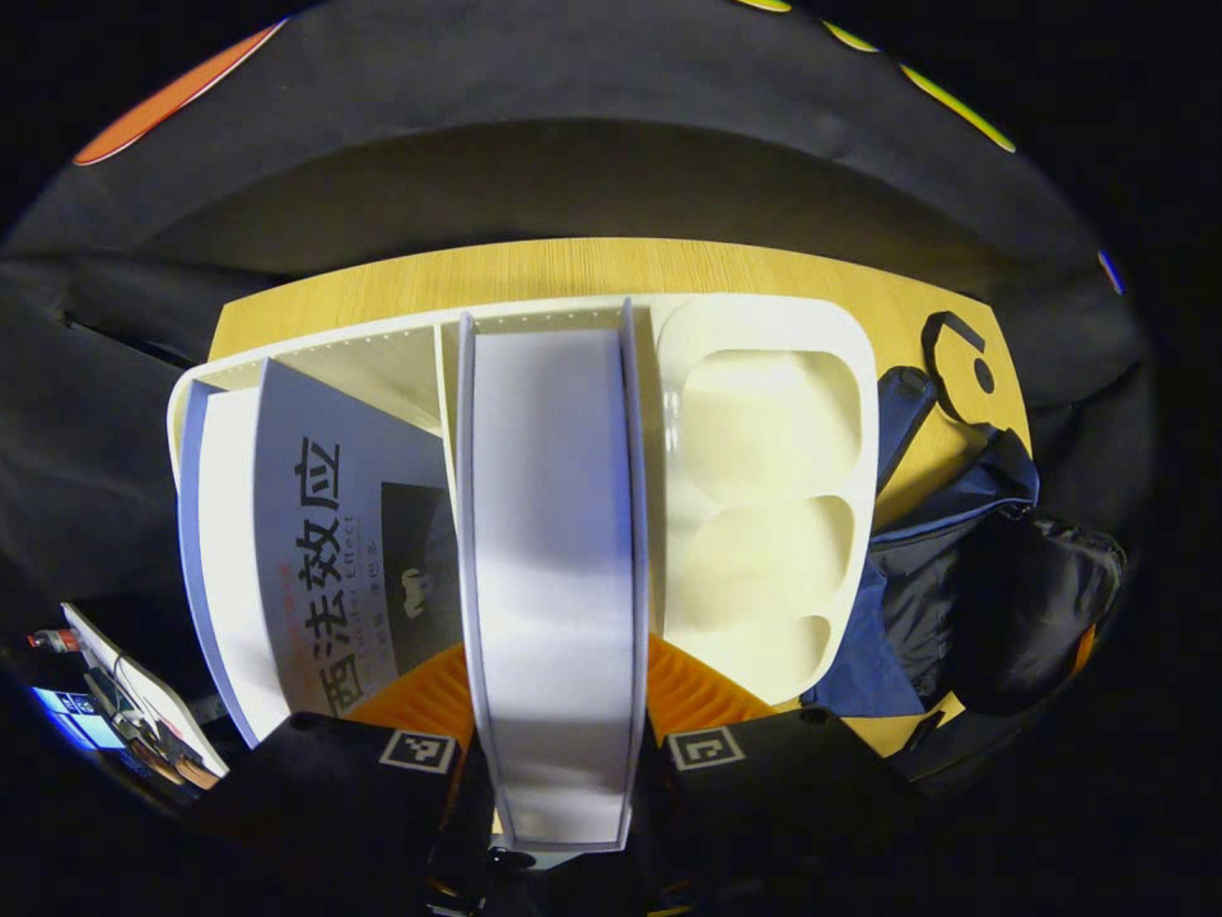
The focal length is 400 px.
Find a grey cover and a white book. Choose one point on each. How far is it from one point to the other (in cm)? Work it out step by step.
Grey cover: at (325, 548), depth ≈ 9.7 cm
White book: at (547, 534), depth ≈ 8.8 cm
Gap in the image plane ≈ 6.4 cm
Depth gap = 9.7 - 8.8 = 0.9 cm
Distance = √(gap in the image plane² + depth gap²) = √(6.4² + 0.9²) = 6.5 cm
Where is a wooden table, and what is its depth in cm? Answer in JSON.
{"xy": [542, 269], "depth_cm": 30.5}
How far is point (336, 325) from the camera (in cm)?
29.9
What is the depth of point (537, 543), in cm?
8.8
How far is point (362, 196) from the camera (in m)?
0.214
